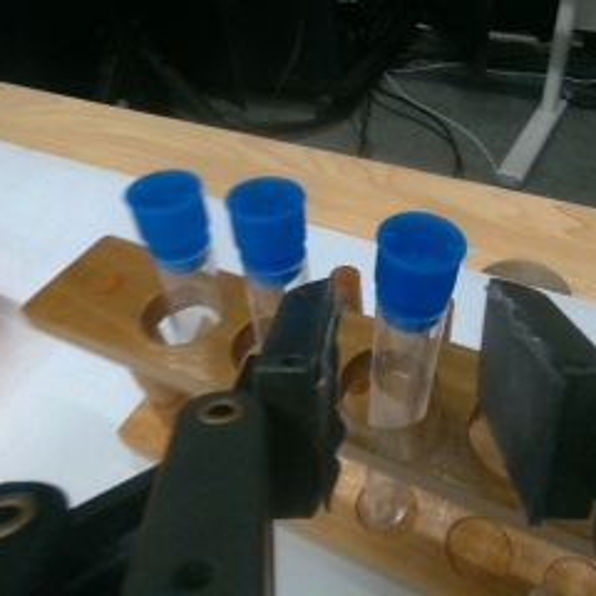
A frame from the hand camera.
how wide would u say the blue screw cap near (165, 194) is 1.4 cm
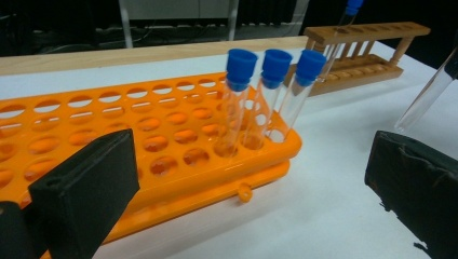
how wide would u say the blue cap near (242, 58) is 1.4 cm
